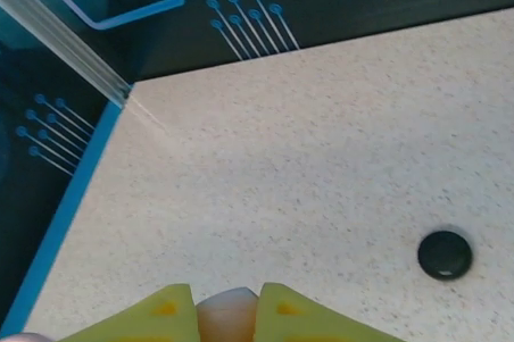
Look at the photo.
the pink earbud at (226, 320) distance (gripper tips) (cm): 0.4
